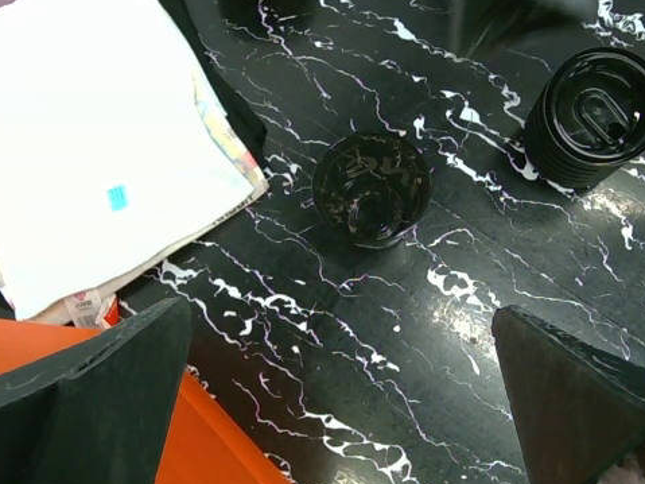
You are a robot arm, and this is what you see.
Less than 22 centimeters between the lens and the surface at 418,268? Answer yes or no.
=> No
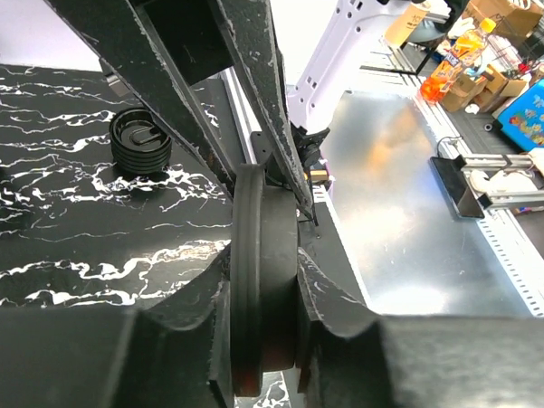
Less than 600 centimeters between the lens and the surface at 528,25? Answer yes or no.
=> Yes
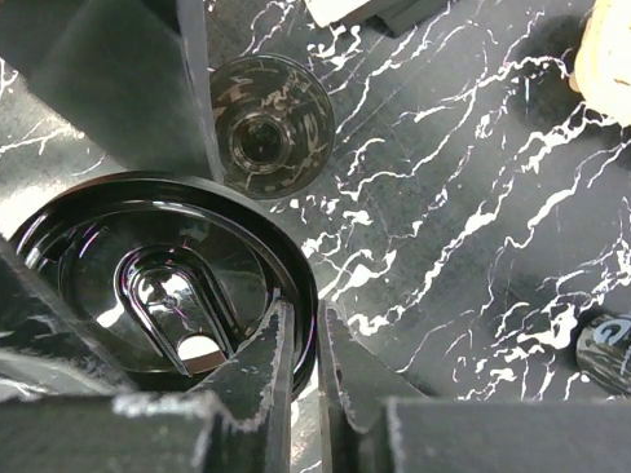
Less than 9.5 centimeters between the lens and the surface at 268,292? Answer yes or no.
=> No
